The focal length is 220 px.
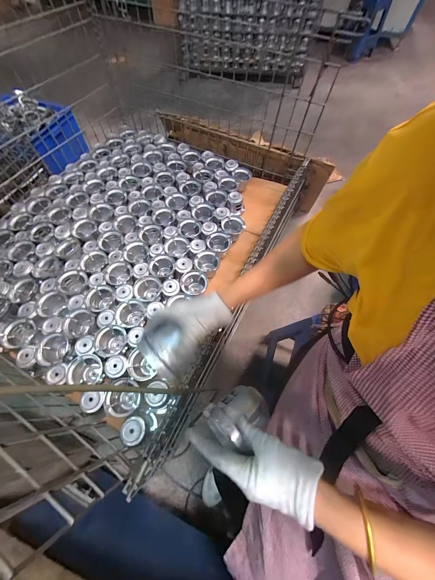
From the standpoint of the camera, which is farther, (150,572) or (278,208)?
(278,208)

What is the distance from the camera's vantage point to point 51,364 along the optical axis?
0.606 m

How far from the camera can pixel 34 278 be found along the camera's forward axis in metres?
0.711

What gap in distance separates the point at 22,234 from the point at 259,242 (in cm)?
84.7

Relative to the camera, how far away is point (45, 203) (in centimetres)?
85.5

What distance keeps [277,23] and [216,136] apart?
1417mm

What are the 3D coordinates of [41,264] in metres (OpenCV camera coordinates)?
(-0.613, -0.090, 0.751)

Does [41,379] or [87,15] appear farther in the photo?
[87,15]

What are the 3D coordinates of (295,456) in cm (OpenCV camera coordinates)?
(8.8, 18.6, 26.5)

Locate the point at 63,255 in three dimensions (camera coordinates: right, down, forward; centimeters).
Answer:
(-55.5, -12.6, 77.8)

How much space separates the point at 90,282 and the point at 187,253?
13.39 inches

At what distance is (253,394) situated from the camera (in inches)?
14.38

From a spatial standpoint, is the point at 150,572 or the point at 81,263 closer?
the point at 150,572

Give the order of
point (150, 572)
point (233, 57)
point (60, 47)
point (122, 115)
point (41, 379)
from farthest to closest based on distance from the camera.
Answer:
point (233, 57) → point (122, 115) → point (60, 47) → point (41, 379) → point (150, 572)

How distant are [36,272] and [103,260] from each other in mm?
214

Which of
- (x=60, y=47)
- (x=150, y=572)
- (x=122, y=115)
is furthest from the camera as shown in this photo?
(x=122, y=115)

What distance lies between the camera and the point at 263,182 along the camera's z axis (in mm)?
996

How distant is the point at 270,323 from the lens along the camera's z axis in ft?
3.561

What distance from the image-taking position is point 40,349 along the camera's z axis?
618mm

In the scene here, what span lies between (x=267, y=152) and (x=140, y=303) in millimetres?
805

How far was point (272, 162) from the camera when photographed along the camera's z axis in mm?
948

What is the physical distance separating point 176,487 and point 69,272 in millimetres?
830

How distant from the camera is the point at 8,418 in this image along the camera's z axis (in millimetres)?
404
